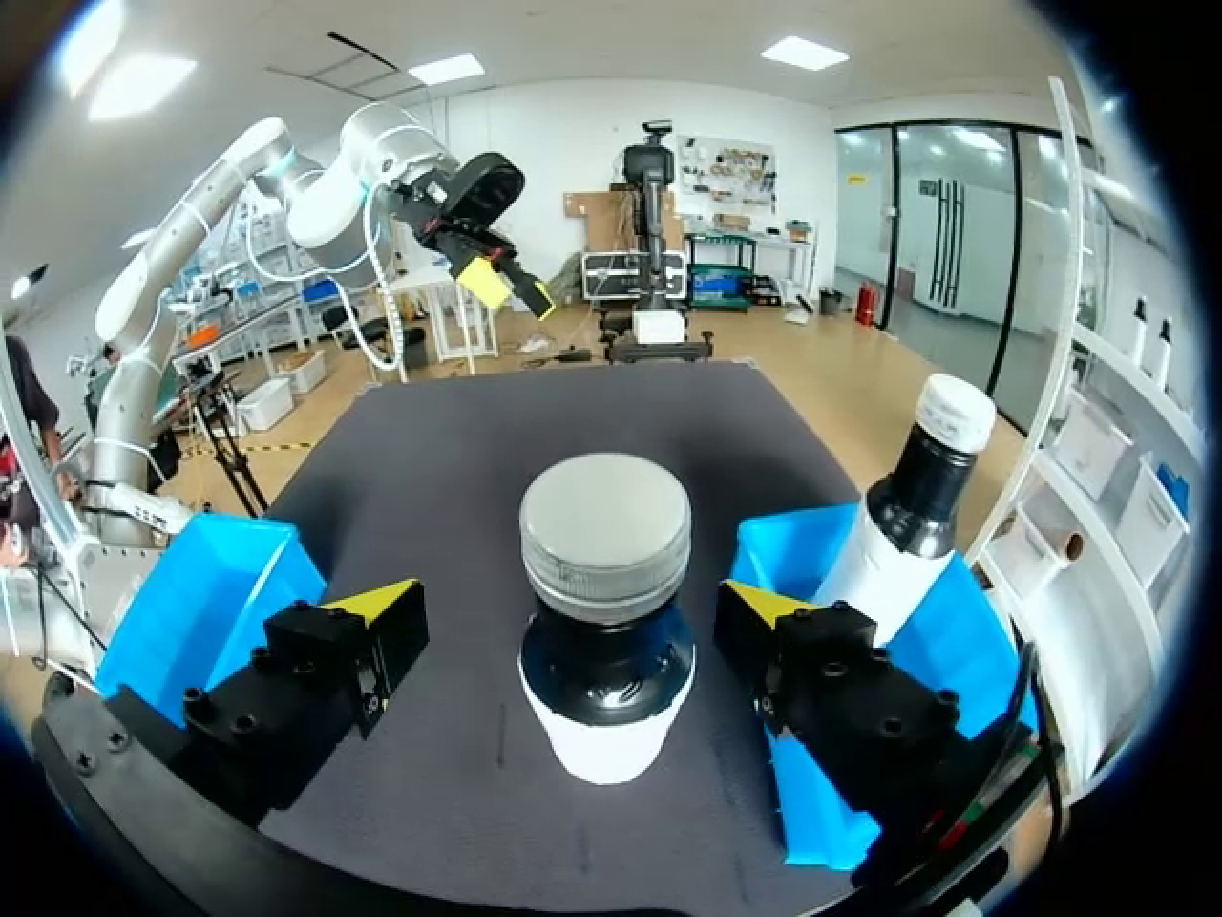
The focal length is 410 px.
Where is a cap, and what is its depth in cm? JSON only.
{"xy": [604, 520], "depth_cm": 8.5}
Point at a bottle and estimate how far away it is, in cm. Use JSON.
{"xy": [898, 549], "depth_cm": 14.2}
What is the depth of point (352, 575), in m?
0.304
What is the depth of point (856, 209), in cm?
309.4
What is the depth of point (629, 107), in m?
2.905
